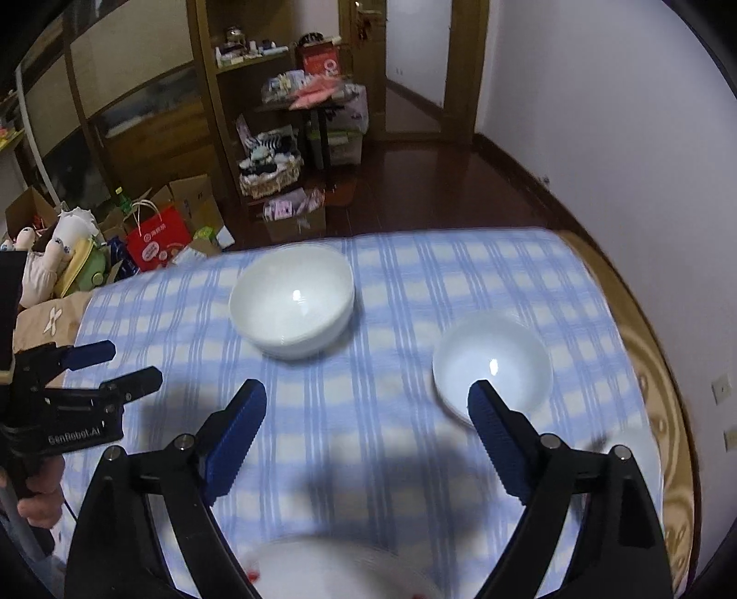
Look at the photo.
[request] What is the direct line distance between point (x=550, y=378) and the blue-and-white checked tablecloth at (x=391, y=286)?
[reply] 206mm.
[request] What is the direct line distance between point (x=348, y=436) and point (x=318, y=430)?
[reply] 28mm.
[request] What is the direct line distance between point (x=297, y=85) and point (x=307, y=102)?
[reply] 170mm.
